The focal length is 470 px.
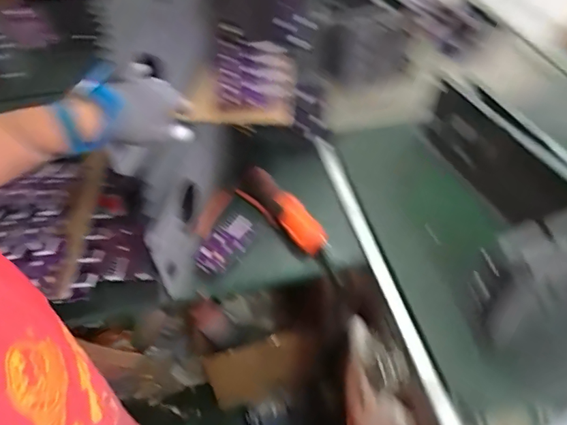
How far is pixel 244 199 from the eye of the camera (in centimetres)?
85.2

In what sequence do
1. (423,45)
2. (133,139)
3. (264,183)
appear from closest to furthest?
(133,139), (264,183), (423,45)

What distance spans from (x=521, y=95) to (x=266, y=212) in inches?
34.47

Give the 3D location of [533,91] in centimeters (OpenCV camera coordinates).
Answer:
(65.6, -31.8, 122.7)

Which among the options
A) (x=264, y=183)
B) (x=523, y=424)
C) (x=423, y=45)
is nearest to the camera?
(x=523, y=424)

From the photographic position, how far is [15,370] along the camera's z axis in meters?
0.27

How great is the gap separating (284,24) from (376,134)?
0.33 m

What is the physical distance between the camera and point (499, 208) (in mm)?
799

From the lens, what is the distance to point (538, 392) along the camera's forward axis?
651 millimetres

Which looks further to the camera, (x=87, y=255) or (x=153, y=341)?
(x=153, y=341)

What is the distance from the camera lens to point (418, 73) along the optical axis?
1.09 metres

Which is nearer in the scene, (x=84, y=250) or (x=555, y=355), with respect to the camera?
(x=555, y=355)

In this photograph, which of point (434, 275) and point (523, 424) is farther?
point (434, 275)

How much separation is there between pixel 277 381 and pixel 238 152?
64.4 centimetres

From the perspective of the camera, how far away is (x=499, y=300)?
61.5 centimetres

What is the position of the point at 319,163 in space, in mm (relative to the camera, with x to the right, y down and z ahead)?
(74, -98, 943)

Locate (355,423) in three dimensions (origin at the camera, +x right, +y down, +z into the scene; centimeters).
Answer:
(11.4, 33.5, 74.0)

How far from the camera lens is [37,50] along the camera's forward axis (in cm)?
125.7

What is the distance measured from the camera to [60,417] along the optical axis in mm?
285

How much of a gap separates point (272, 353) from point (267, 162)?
0.56 metres

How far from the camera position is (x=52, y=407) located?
11.02 inches

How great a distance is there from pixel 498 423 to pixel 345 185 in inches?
17.75

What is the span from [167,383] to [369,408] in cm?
78.0
